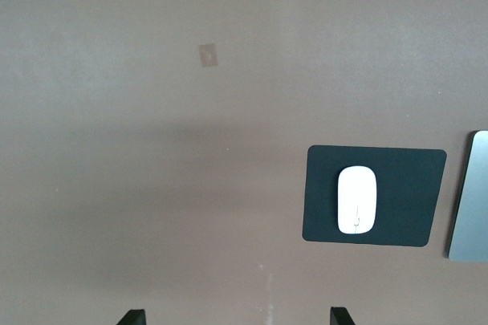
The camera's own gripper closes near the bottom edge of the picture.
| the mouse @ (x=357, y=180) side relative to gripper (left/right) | Right |
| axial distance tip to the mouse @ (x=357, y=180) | 31.6 cm |
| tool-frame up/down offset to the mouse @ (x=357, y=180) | 5.9 cm up |
